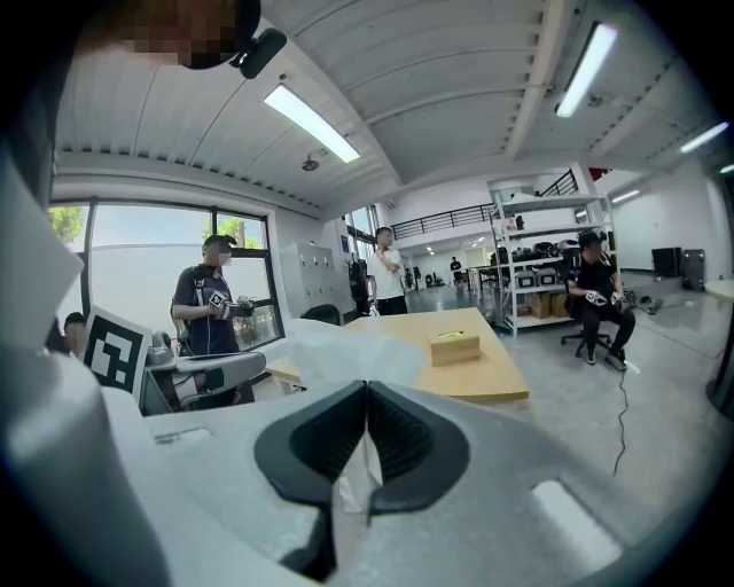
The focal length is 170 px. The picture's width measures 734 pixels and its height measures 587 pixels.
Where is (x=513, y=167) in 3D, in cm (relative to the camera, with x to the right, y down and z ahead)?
(232.4, -205.4, 196.1)

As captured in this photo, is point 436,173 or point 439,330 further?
point 436,173

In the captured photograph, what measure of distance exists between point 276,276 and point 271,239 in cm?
63.2

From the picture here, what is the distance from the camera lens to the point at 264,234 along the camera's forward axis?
252.1cm

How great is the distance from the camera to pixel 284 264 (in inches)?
96.71

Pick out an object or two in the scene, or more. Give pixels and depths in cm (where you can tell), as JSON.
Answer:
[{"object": "box", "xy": [455, 346], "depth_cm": 49.7}, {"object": "tissue", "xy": [345, 349]}]

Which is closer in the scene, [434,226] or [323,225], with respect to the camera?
[323,225]

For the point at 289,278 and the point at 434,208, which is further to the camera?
the point at 434,208

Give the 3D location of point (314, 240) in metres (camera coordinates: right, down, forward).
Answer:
(-1.111, -1.075, 3.294)

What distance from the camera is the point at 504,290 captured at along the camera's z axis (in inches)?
87.70

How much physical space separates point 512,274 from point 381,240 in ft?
5.603

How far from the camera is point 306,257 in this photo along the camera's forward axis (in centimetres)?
247.9

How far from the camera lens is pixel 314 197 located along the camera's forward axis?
2876 millimetres

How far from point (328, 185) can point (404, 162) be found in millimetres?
1268

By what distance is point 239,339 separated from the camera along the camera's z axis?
6.918 feet

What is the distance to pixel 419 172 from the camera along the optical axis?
2.528 m

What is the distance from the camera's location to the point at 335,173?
2.293 m

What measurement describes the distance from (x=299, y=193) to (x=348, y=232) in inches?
80.98
